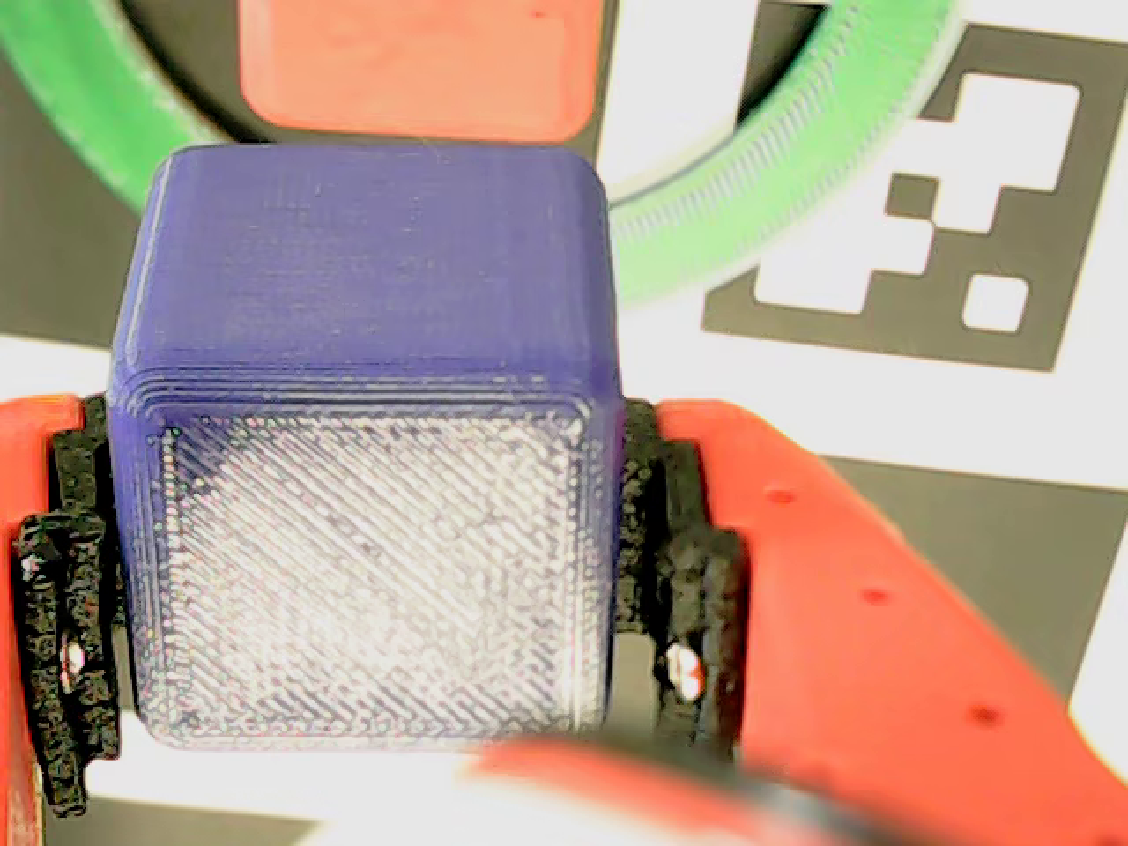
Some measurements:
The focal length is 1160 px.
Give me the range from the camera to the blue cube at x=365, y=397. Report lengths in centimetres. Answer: 10.3 centimetres
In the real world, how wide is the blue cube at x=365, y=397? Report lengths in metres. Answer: 0.047 metres
